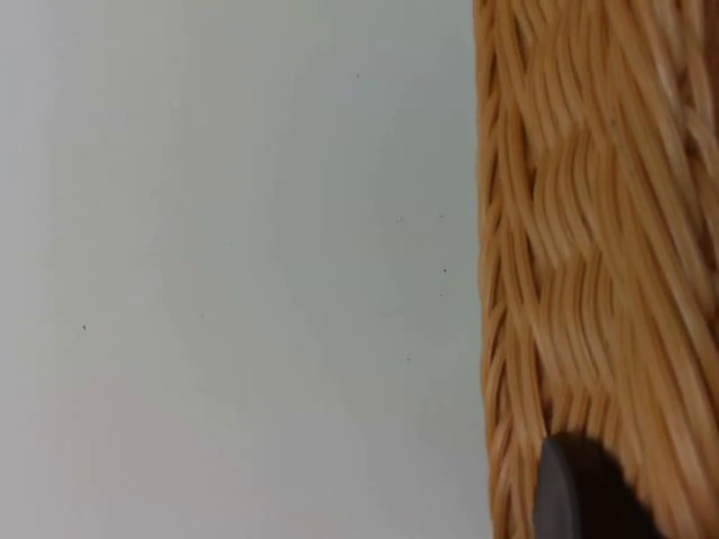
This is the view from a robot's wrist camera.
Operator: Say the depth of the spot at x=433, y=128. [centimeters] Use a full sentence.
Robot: The depth of the spot at x=433, y=128 is 27.1 cm.
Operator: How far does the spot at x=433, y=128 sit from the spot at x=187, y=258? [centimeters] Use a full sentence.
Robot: The Euclidean distance from the spot at x=187, y=258 to the spot at x=433, y=128 measures 10.7 cm.
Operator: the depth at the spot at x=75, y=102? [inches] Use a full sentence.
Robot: Along the camera's viewing axis, the spot at x=75, y=102 is 9.1 in out.
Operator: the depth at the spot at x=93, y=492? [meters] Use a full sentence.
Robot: The camera is separated from the spot at x=93, y=492 by 0.221 m.
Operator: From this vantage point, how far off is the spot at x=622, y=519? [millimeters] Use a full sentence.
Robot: Seen from the camera, the spot at x=622, y=519 lies at a depth of 89 mm.
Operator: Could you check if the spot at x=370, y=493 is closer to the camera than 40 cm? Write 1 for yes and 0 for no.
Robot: 1
